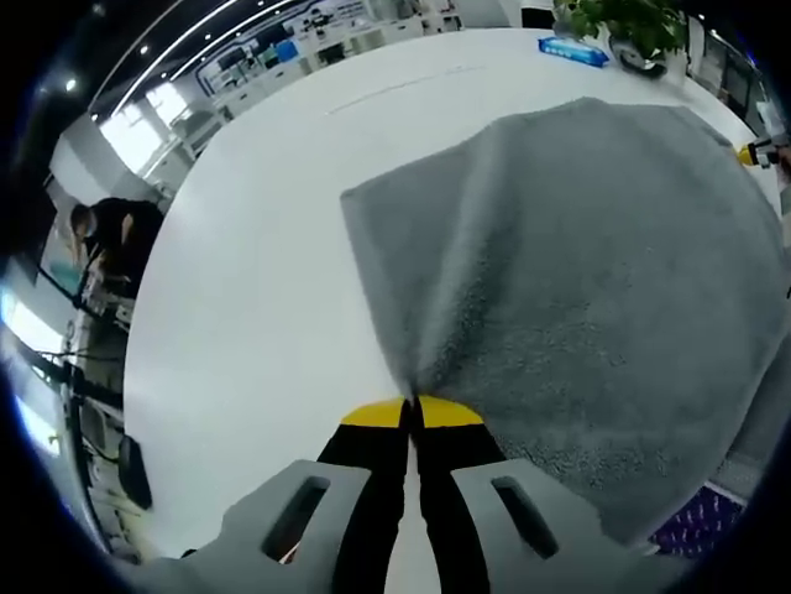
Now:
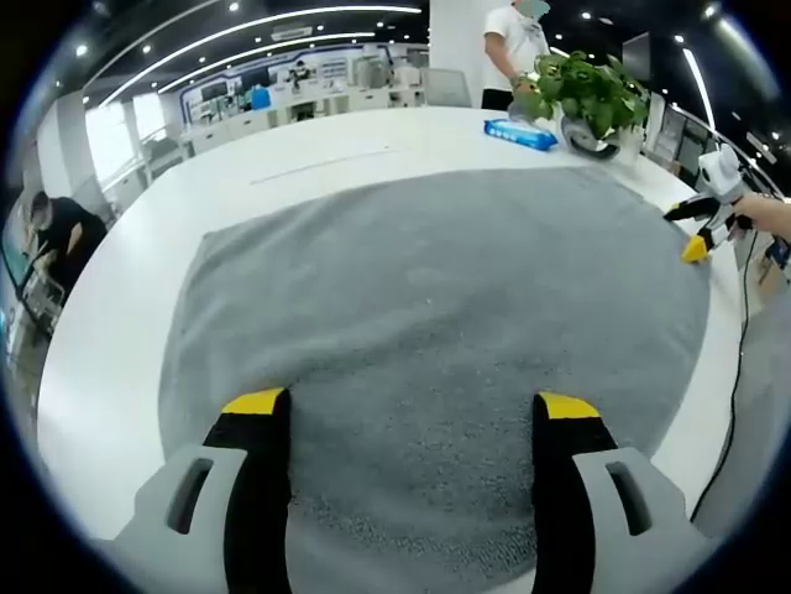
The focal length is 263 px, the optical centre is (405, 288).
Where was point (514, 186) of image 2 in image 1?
[585, 96]
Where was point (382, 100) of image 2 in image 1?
[416, 29]
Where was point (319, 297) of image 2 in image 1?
[468, 173]
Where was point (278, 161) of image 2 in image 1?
[355, 89]
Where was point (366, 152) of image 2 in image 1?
[442, 71]
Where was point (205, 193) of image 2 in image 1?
[287, 128]
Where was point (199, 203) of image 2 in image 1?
[285, 136]
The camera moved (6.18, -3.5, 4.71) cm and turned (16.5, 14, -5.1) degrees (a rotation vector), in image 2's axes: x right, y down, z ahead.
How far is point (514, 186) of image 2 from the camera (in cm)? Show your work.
In image 1: (585, 96)
Lens distortion: too large to triangulate
Depth by eye ≈ 29.9 cm
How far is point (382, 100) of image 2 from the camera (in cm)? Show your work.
In image 1: (416, 29)
Lens distortion: too large to triangulate
Depth by eye ≈ 220.4 cm
